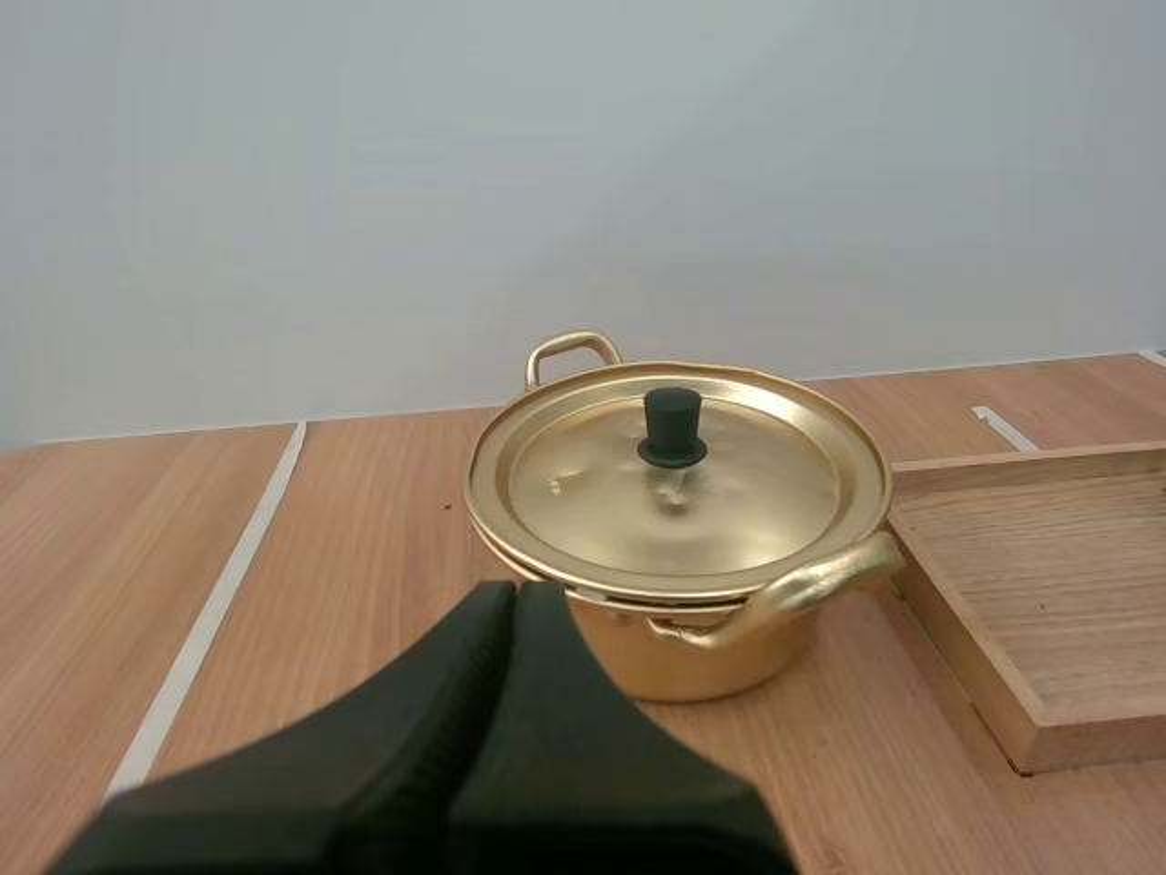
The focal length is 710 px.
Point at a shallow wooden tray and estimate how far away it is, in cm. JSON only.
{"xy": [1033, 578], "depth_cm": 31.1}
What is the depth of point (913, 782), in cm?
24.1
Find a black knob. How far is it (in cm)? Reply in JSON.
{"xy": [669, 445], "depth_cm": 27.7}
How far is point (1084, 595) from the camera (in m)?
0.301
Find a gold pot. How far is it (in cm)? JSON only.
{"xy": [702, 502], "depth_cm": 26.1}
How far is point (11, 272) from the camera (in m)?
0.418
